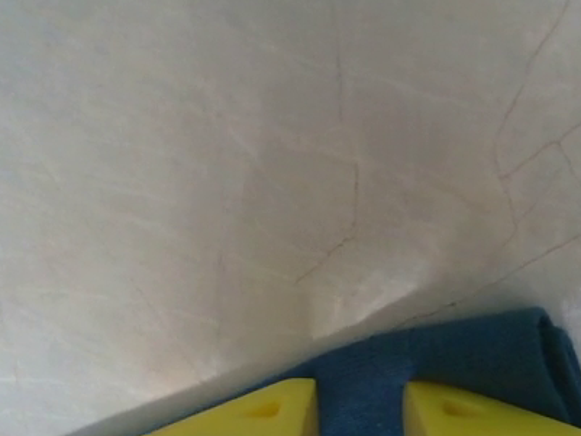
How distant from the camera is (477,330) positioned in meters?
0.084

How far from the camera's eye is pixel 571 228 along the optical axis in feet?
0.246

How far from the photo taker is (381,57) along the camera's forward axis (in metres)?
0.071

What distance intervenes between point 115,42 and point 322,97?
0.094 feet

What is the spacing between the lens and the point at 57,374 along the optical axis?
4.27 inches

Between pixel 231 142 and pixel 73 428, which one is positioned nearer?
pixel 231 142

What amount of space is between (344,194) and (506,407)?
0.037 m

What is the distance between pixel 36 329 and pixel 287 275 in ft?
0.155

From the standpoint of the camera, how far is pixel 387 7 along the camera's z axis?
0.068 meters

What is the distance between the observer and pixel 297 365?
0.097 meters

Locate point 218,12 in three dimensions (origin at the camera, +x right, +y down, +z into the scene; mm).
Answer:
(-9, -26, 73)

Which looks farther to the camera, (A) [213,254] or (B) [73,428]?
(B) [73,428]

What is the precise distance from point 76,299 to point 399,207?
0.185 ft

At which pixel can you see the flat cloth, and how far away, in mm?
(475, 358), 85 mm

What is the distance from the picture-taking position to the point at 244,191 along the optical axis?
0.084 metres

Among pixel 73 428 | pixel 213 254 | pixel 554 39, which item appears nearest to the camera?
pixel 554 39

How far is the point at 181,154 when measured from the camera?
3.26 inches

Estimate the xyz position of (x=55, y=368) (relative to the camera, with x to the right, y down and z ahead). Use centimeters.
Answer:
(-4.2, 2.7, 10.8)
